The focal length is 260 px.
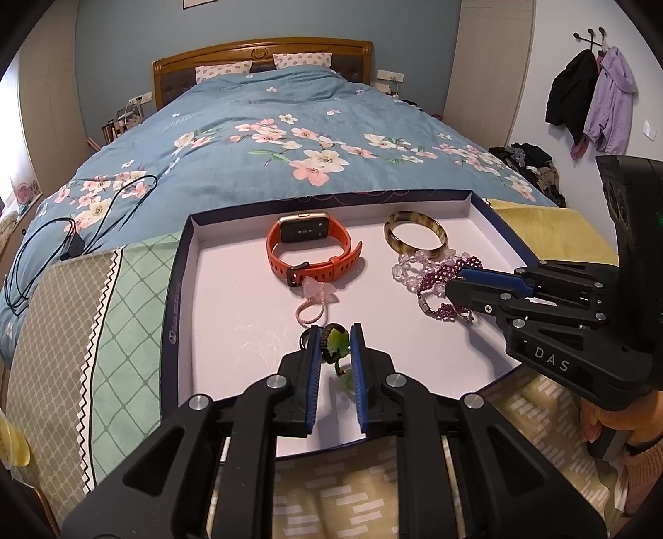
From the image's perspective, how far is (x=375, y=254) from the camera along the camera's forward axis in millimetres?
212

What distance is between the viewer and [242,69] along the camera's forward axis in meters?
1.339

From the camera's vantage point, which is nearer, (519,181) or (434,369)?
(434,369)

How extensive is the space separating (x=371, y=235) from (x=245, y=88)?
1.579 meters

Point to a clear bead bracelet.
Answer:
(408, 267)

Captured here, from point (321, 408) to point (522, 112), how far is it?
2127 mm

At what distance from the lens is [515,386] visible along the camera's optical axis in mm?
134

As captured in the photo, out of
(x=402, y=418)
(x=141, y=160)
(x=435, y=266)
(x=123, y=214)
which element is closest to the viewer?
(x=402, y=418)

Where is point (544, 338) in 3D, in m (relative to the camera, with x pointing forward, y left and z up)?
(0.083, -0.095, -0.032)

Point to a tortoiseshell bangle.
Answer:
(416, 236)

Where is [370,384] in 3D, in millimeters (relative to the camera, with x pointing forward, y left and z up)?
(79, -12, -39)

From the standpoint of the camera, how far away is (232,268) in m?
0.190

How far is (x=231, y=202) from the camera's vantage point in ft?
1.204

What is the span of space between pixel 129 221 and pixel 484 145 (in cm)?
231.9

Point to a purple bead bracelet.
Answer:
(440,278)

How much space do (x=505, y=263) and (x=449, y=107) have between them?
2.543 meters

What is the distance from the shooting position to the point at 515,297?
0.406 feet

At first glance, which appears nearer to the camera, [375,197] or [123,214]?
[375,197]

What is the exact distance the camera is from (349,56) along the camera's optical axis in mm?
1505

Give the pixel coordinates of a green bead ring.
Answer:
(334, 343)

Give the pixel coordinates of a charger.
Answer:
[74, 245]

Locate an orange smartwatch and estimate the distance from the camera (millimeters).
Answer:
[310, 248], 210 millimeters

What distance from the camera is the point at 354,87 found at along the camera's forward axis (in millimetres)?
1415
